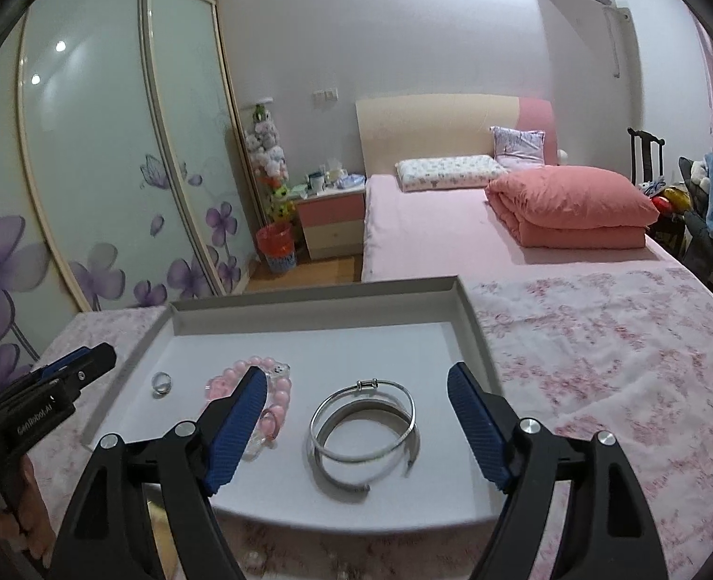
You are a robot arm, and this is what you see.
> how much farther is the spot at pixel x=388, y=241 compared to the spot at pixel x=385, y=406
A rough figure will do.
36 inches
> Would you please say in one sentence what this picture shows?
A gripper is held over a pale tray of jewellery on a flower-patterned cloth, with a bedroom in the background.
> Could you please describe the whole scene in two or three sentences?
In the foreground, black gripper fingers with blue pads reach towards a white and grey tray holding a ring, a pink beaded bracelet and silver-coloured bangles. The tray rests on a pale cloth with a pink floral pattern. Behind it are a bed with pink bedding and pillows, a bedside cabinet, and sliding doors decorated with purple flowers.
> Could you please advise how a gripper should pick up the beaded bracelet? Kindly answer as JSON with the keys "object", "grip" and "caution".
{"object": "beaded bracelet", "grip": "pinch a few beads on one side gently and lift slowly", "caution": "avoid squeezing hard or pulling, as the string may stretch or snap"}
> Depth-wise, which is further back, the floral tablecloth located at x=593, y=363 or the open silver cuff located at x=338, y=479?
the floral tablecloth
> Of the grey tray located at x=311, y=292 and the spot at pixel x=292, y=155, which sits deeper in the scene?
the spot at pixel x=292, y=155
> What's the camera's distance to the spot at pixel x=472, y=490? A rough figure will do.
5 inches
